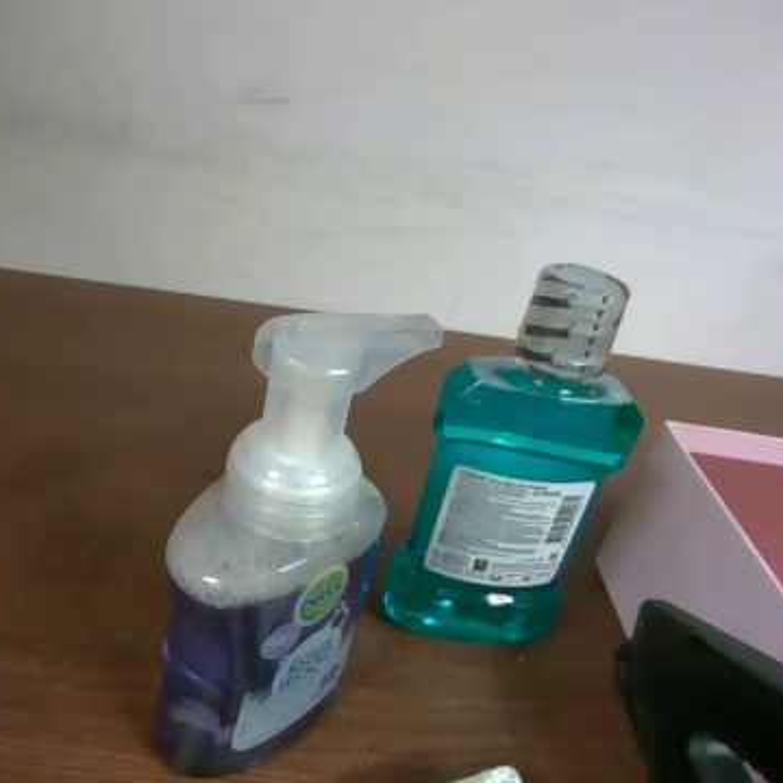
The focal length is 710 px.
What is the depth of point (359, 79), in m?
0.53
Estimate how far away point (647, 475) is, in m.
0.34
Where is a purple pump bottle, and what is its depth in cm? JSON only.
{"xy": [268, 588], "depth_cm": 20.5}
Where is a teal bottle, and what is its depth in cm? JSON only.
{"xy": [510, 490], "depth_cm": 27.3}
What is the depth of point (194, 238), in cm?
59.8
